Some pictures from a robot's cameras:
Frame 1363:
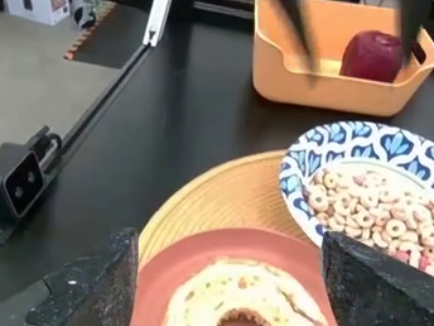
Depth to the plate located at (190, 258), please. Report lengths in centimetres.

Roughly 30.6 cm

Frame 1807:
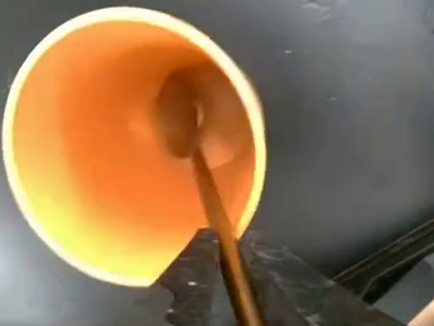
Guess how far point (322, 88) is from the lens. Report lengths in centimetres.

Roughly 20.6 cm

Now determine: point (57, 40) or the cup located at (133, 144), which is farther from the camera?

The cup located at (133, 144)

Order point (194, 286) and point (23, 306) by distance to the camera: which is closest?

Point (194, 286)

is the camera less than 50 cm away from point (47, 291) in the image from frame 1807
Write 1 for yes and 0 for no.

1

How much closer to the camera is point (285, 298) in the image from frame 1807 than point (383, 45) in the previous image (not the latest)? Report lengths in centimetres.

39.7 cm

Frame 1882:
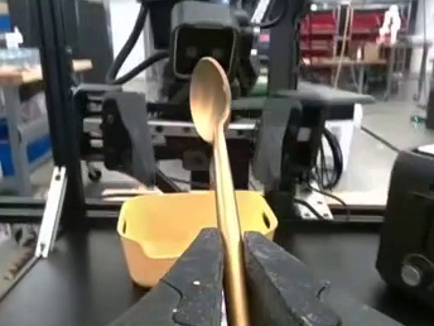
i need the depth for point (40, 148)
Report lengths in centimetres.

Roughly 253.7 cm

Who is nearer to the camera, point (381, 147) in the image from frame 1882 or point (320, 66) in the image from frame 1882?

Point (381, 147) in the image from frame 1882

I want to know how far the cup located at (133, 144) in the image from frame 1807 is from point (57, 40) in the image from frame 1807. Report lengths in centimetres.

Roughly 5.9 cm

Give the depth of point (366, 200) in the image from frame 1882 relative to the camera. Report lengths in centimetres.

Roughly 73.8 cm

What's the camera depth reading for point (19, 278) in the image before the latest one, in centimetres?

Roughly 26.4 cm

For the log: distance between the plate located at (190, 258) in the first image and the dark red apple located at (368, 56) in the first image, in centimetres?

Roughly 31.3 cm

